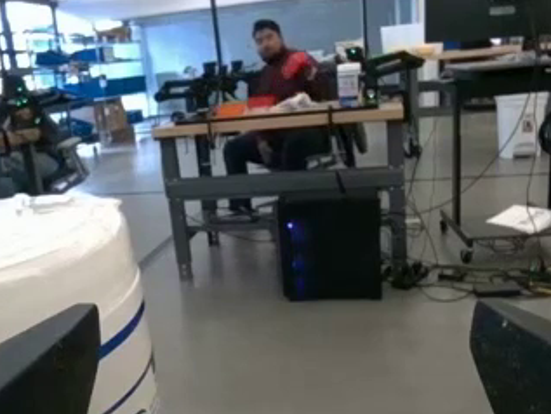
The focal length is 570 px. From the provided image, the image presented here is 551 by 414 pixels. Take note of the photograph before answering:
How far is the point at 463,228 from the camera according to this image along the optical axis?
9.637ft

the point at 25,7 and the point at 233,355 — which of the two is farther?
the point at 25,7

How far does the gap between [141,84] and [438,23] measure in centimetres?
285.0

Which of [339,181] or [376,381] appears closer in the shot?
[376,381]

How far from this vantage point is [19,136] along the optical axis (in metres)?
3.30

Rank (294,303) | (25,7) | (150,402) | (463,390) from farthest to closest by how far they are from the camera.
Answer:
(25,7)
(294,303)
(463,390)
(150,402)

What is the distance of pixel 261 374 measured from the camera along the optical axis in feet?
5.84

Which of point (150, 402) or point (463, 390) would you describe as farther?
point (463, 390)

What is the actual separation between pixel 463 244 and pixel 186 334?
148.1 cm

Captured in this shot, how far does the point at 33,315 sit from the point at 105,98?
4658 millimetres

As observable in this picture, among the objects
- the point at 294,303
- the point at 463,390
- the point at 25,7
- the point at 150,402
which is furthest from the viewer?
the point at 25,7

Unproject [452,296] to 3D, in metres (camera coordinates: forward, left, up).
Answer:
(2.267, -0.699, -0.357)

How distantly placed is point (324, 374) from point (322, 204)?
29.34 inches

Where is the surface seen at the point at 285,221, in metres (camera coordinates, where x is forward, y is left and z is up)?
(2.302, -0.039, -0.062)

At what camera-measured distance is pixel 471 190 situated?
3.65 metres

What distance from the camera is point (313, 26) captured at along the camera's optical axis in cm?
460.7

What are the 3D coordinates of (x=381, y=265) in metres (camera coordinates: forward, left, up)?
(2.360, -0.434, -0.243)

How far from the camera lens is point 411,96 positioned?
8.659 feet

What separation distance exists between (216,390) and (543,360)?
67.98 inches

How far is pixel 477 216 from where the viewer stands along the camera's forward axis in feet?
10.21

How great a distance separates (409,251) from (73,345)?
275.5cm

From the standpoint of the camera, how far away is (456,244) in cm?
282.1

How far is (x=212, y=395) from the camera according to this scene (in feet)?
5.53
